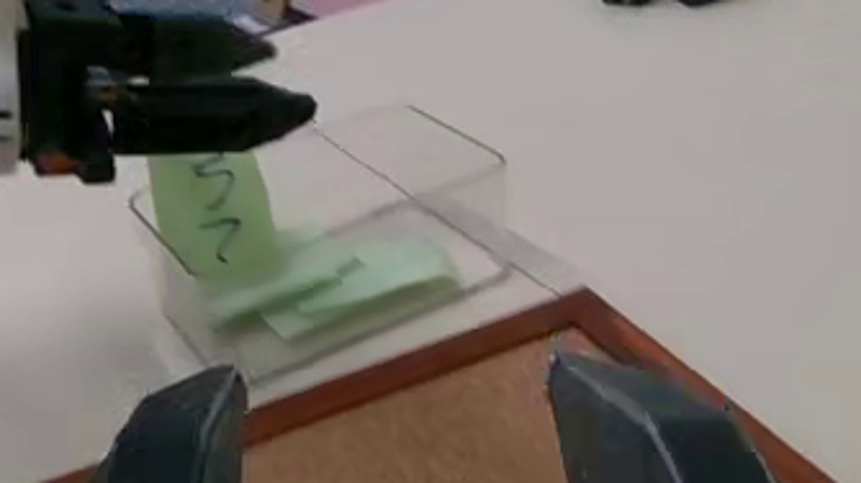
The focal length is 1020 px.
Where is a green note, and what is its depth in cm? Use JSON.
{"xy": [214, 211], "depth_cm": 43.1}
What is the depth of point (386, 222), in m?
0.437
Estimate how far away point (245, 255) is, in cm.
44.9
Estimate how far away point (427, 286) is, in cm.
44.4
